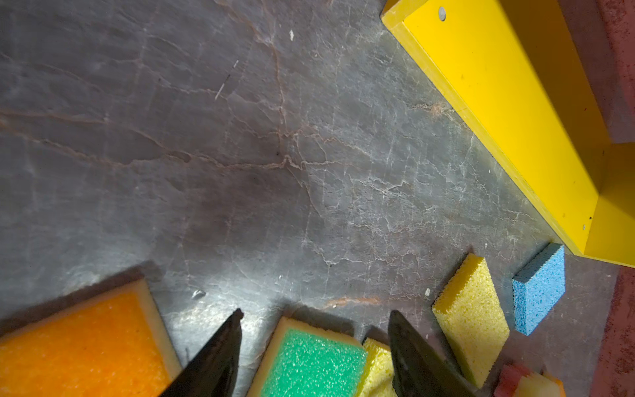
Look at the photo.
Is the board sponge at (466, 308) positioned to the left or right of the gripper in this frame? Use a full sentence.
Relative to the end effector, the board sponge at (466, 308) falls on the right.
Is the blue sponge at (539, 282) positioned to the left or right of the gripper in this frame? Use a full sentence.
Relative to the end effector, the blue sponge at (539, 282) falls on the right.
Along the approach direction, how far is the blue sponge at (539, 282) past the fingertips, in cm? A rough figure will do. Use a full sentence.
Only counting the approach direction, the blue sponge at (539, 282) is forward of the fingertip plane by 16 cm.
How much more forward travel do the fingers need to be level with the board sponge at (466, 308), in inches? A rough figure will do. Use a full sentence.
Moving straight along its axis, the tool tip reaches the level of the board sponge at (466, 308) after 4 in.
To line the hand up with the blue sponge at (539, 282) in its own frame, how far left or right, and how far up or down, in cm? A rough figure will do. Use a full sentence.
The sideways and vertical offset from the gripper's axis to the blue sponge at (539, 282) is 31 cm right and 14 cm down.
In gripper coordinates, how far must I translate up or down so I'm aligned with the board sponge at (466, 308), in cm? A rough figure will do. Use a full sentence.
For the arm to point straight at the board sponge at (466, 308), its up/down shift in gripper coordinates is 11 cm down.
